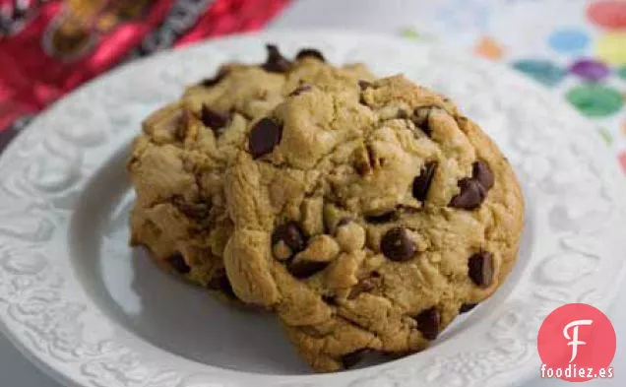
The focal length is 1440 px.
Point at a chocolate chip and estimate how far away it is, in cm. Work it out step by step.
Location: (264, 137)
Edge pixels: (252, 155), (275, 122)
Span in pixels = √((275 - 252)² + (155 - 122)²) = 40 px
Real span ≈ 1.1 cm
Distance from the camera = focal length · real span / span in pixels = 1440 · 1.1 / 40 = 39.6 cm
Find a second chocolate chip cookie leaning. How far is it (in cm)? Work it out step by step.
Location: (369, 218)
Edge pixels: (224, 250), (520, 191)
Span in pixels = √((520 - 224)² + (250 - 191)²) = 302 px
Real span ≈ 8.4 cm
Distance from the camera = focal length · real span / span in pixels = 1440 · 8.4 / 302 = 40.1 cm
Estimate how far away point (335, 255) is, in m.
0.396
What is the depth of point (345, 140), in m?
0.408
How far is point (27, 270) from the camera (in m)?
0.433
